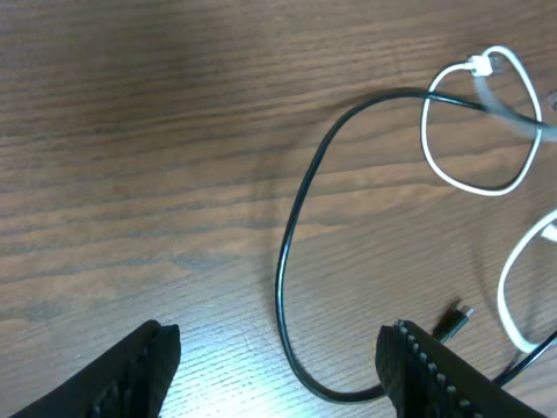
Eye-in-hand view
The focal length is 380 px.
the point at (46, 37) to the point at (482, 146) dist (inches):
11.5
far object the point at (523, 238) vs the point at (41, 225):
point at (523, 238)
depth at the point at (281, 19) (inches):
9.5
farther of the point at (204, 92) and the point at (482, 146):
point at (482, 146)
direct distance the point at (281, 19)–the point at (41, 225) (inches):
7.4
